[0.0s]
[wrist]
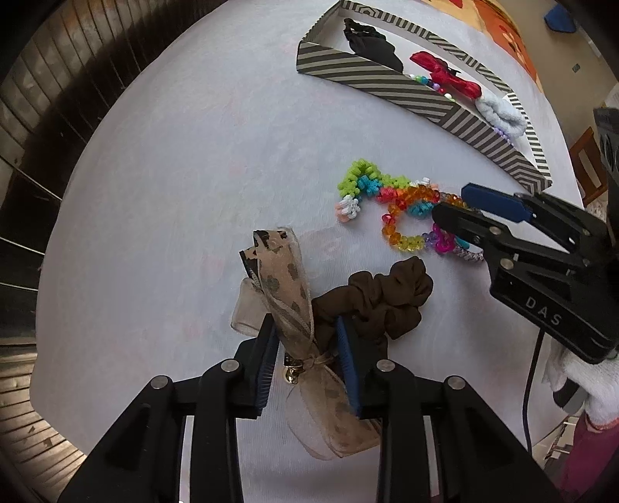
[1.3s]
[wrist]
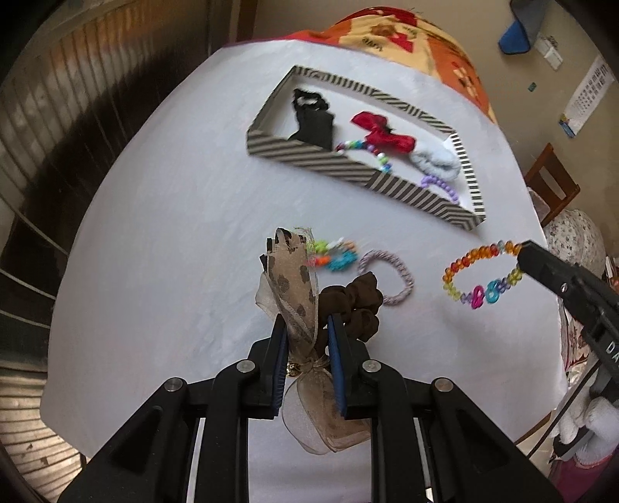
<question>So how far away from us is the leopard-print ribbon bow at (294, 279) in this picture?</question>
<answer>about 109 millimeters</answer>
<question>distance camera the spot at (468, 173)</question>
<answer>about 312 millimeters</answer>
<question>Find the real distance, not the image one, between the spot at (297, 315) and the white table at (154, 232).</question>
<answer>about 177 millimeters</answer>
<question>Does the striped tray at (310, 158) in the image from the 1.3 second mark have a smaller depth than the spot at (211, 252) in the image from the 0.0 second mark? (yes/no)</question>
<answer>no</answer>
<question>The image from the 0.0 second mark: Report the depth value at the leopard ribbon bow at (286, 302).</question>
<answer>about 107 millimeters</answer>
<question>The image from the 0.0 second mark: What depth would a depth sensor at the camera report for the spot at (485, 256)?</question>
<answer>about 100 millimeters</answer>
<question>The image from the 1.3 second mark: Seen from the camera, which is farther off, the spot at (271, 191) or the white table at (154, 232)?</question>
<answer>the spot at (271, 191)</answer>
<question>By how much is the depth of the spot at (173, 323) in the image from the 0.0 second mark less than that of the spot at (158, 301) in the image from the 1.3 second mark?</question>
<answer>55 millimeters</answer>
